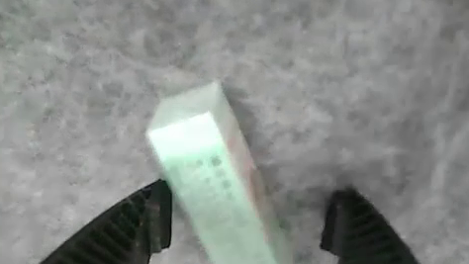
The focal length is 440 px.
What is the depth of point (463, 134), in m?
0.109
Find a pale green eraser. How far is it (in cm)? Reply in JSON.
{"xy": [225, 202], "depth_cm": 10.7}
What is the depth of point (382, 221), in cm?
10.4
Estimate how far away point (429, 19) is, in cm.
9.7
